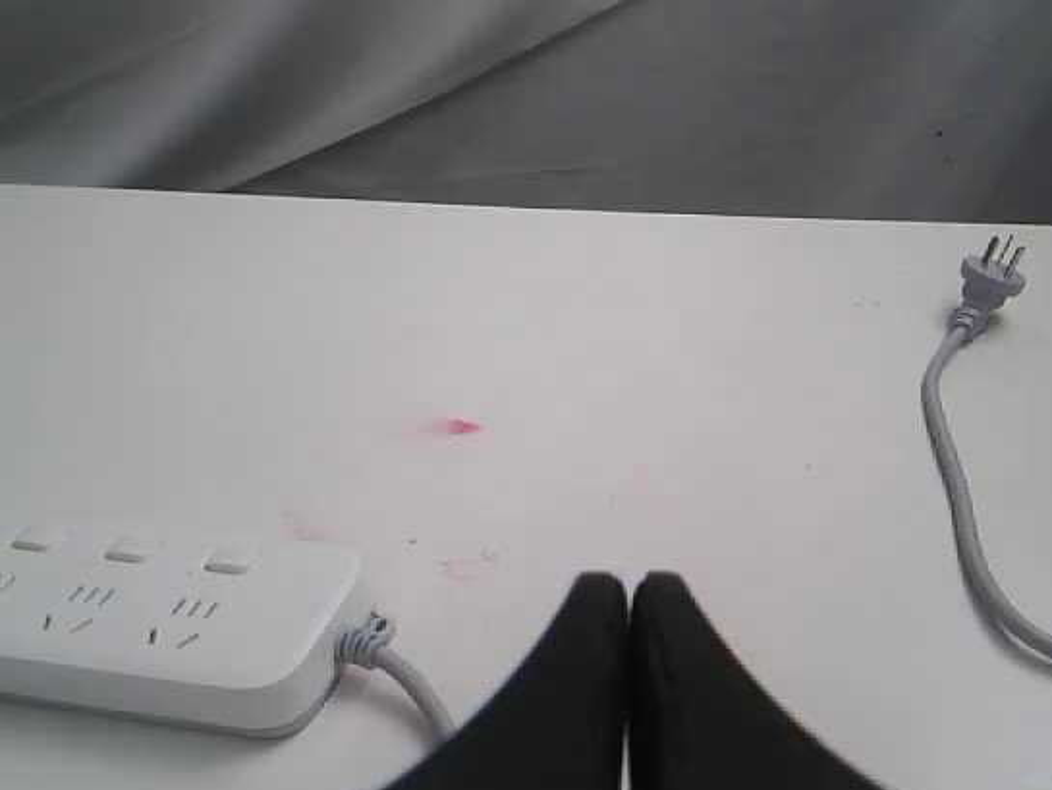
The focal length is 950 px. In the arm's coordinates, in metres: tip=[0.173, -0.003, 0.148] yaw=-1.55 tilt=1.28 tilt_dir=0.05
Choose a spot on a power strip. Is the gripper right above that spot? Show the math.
Power strip: at (186, 628)
Spot straight below the gripper: below the picture
Gap right in the picture ≈ -0.154 m
Gap up in the picture ≈ 0.140 m
Picture right, in the arm's axes = (cos(yaw), sin(yaw)) = (cos(-1.55), sin(-1.55)) = (0.021, -1.000)
Picture up, in the arm's axes = (-sin(yaw), cos(yaw)) = (1.000, 0.021)
Move = gap right × picture right + gap up × picture up = -0.154 × (0.021, -1.000) + 0.140 × (1.000, 0.021) = (0.137, 0.157) m
Target = tip + move = (0.173, -0.003) + (0.137, 0.157) = (0.310, 0.154) m
Distance to move = √(0.137² + 0.157²) = 0.208 m
Lined up (within 0.02 m)? 0.208 ≥ 0.02, so no
